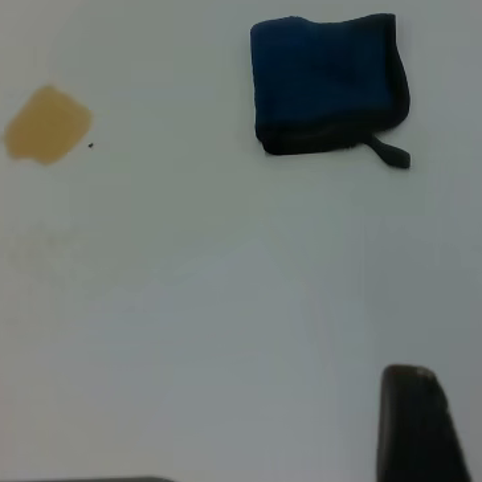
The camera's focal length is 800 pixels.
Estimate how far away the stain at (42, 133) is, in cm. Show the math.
True size ≈ 6.1 cm
Opposite edges: (23, 158), (72, 98)
Size in pixels = √((72 − 23)² + (158 − 98)²) = 77 px
Distance from the camera = focal length × true size / size in pixels = 800 × 6.1 / 77 = 63.4 cm
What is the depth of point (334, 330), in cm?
49.4
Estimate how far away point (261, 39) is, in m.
0.614
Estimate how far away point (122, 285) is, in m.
0.527
